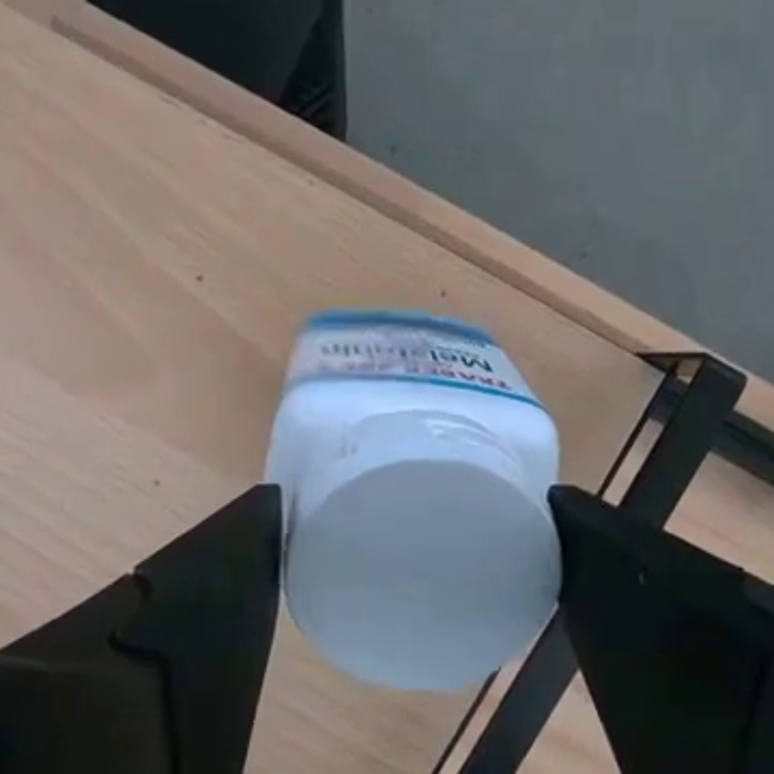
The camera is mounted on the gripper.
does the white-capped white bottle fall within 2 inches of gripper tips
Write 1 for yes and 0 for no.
1
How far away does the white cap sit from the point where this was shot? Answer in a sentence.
In this image, the depth of the white cap is roughly 4 inches.
